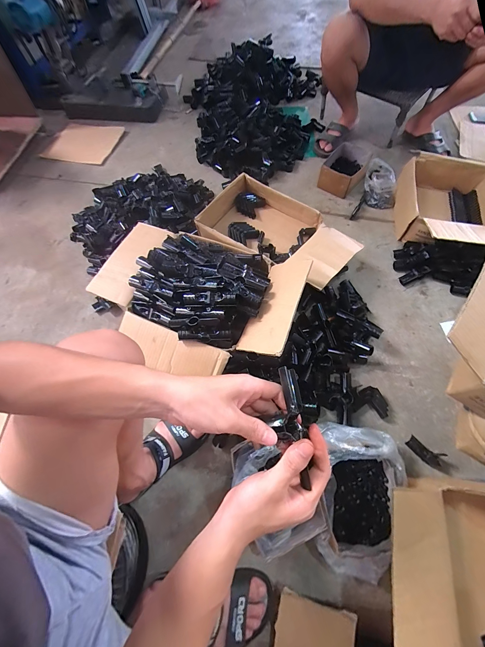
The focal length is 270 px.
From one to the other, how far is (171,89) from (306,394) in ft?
4.967

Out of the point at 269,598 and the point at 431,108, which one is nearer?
the point at 269,598

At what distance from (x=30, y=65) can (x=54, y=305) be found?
1287mm

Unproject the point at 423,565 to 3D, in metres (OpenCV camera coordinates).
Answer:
(0.306, 0.399, 0.464)

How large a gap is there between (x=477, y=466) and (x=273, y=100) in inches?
65.37

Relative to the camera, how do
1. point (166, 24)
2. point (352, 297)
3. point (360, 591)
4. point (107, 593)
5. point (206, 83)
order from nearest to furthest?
point (107, 593) < point (360, 591) < point (352, 297) < point (206, 83) < point (166, 24)

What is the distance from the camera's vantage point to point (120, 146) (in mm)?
1142

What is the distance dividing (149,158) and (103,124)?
334mm

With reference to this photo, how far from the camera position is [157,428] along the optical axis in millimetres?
706

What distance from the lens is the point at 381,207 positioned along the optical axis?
95.7 cm

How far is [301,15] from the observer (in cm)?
159.5

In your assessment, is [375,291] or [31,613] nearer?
[31,613]

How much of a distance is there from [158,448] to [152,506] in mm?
147

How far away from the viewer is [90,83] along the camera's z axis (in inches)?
45.80

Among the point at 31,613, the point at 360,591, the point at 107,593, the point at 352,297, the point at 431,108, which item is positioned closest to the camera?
the point at 31,613

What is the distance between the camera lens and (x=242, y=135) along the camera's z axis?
3.323ft

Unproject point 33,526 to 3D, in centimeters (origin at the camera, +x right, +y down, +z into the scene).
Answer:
(-28.3, 27.4, 41.9)

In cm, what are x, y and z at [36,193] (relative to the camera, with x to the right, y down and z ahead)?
(-80.8, -52.5, 107.9)

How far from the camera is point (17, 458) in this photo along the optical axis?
0.392 metres

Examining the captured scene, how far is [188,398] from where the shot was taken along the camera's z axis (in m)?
0.290

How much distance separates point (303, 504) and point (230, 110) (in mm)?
1458

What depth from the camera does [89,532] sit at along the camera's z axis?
465mm

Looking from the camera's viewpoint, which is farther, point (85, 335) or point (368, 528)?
point (368, 528)
